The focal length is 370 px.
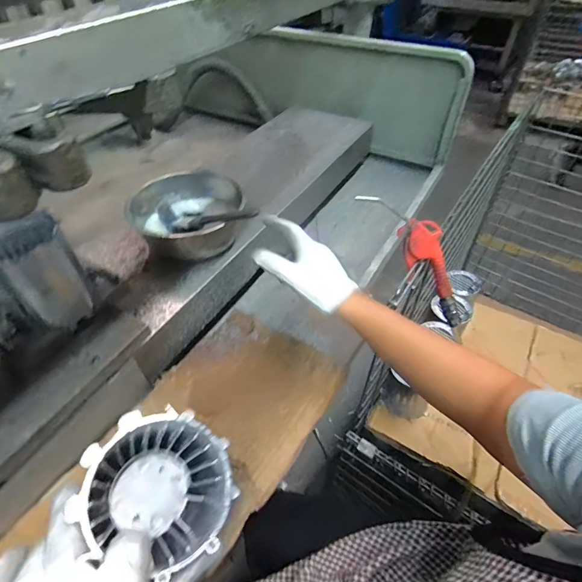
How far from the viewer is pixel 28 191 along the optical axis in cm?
20.4

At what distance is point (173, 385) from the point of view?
0.511 metres

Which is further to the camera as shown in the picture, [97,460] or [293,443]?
[293,443]

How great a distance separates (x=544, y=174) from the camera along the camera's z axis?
4.284 ft

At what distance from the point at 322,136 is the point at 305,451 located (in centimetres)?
98.4

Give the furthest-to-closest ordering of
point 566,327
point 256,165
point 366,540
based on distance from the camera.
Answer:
point 566,327 → point 256,165 → point 366,540

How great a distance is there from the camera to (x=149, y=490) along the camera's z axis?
28.8cm

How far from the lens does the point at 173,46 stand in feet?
0.923

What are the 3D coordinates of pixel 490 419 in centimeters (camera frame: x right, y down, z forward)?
(22.1, 14.2, 41.0)

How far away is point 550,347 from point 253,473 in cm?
85.5

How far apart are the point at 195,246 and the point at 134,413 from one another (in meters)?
0.355

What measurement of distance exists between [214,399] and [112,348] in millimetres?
144

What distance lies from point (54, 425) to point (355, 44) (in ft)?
3.382

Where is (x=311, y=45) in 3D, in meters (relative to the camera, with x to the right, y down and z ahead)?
(0.056, -0.664, 0.996)

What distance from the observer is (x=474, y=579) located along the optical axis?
0.906 ft

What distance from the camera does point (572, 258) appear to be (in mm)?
1511

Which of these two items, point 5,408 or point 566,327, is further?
point 566,327

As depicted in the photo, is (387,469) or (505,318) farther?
(505,318)

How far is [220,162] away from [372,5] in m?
0.510

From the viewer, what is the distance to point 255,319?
59.0 centimetres

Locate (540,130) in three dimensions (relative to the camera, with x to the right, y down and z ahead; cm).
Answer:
(78.7, -50.7, 116.5)

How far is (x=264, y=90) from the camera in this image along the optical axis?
1.083 meters

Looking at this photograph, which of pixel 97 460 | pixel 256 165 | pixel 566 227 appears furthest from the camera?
pixel 566 227
